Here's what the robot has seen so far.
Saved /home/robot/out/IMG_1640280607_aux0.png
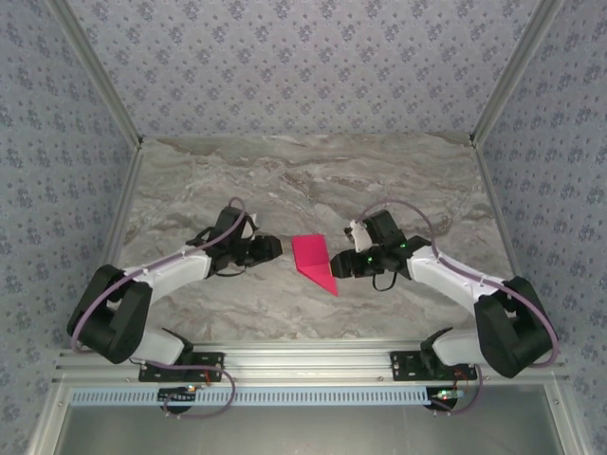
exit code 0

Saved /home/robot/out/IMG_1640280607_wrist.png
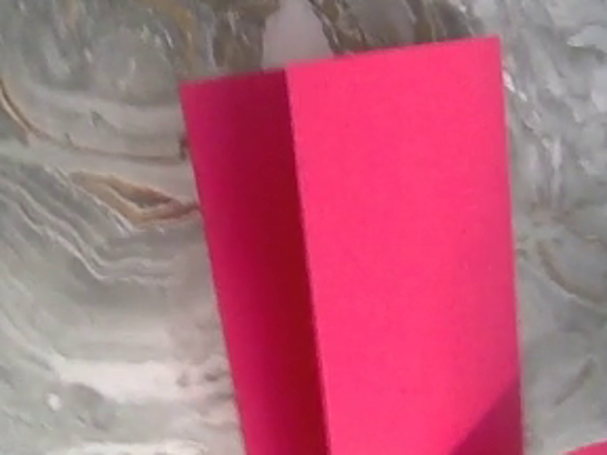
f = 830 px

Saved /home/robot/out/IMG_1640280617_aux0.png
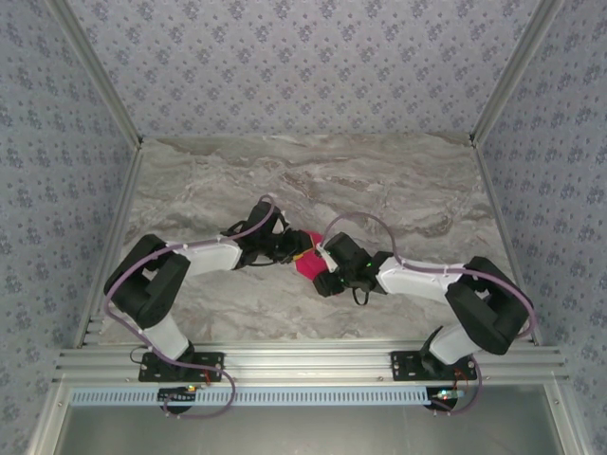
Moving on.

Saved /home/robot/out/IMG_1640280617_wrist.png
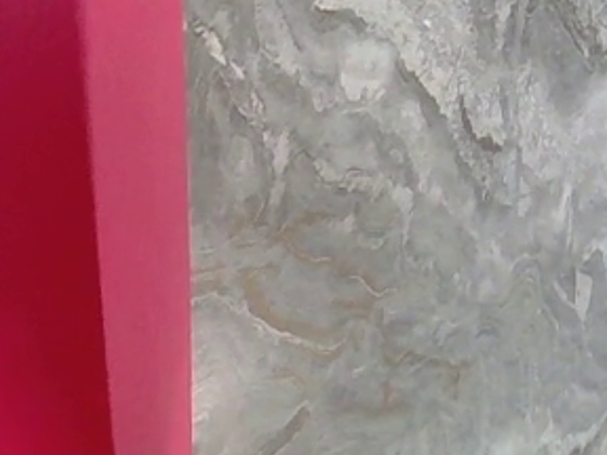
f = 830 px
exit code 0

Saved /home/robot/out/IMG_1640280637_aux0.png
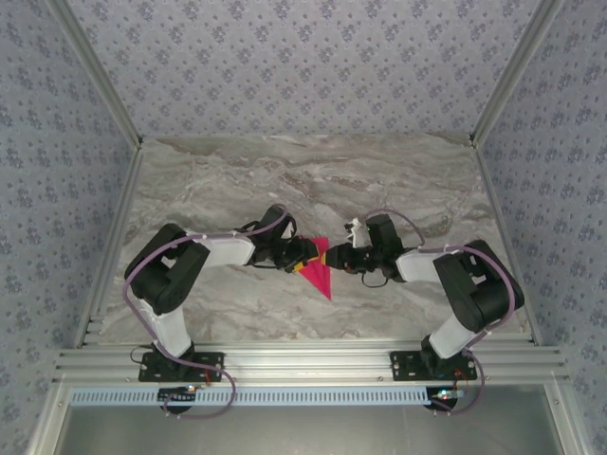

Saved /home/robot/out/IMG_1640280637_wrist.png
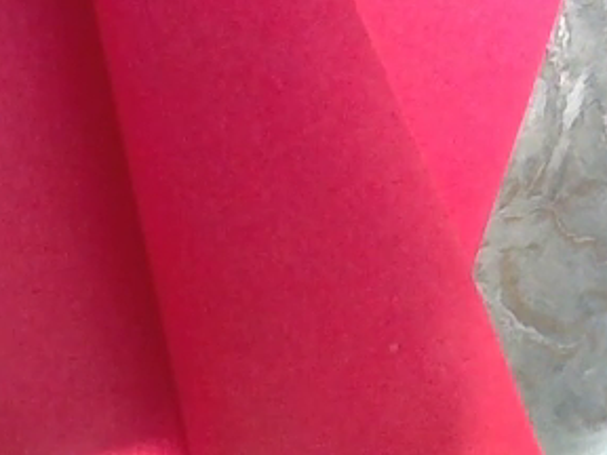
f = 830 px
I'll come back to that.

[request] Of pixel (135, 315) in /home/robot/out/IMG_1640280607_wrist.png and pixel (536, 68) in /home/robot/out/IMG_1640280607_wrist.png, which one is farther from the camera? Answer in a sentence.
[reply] Pixel (536, 68) in /home/robot/out/IMG_1640280607_wrist.png is more distant.
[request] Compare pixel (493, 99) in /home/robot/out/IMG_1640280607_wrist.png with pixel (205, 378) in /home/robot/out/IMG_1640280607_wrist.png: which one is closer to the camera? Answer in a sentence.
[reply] The closer one is pixel (205, 378) in /home/robot/out/IMG_1640280607_wrist.png.
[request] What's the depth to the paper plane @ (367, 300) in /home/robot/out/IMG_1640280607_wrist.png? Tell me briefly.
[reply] Close to 16.2 centimetres.
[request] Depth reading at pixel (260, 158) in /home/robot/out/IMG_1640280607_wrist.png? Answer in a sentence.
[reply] That's 15.0 centimetres.
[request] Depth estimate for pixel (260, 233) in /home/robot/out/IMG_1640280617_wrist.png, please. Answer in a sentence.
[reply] That's 18.1 centimetres.
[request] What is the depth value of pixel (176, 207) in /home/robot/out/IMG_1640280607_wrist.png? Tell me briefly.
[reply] About 15.8 centimetres from the camera.
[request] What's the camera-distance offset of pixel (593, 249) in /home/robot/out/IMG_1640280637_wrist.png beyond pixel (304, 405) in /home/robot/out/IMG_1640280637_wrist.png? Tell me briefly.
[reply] Just about 8.3 centimetres.
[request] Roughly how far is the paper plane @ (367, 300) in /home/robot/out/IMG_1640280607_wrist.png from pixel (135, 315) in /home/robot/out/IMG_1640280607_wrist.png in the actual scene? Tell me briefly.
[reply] 4.5 centimetres
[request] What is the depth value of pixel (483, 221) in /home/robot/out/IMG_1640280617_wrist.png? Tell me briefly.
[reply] Depth: 28.2 centimetres.
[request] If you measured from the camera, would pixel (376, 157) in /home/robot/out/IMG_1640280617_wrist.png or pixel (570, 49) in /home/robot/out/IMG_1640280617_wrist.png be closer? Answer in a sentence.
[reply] Pixel (376, 157) in /home/robot/out/IMG_1640280617_wrist.png is nearer the lens.
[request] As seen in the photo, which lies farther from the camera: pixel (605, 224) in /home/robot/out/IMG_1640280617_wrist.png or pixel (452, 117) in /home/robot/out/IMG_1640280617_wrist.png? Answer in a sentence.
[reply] It would be pixel (605, 224) in /home/robot/out/IMG_1640280617_wrist.png.
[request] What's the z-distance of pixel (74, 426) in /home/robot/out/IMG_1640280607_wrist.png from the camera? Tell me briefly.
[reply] About 14.3 centimetres from the camera.
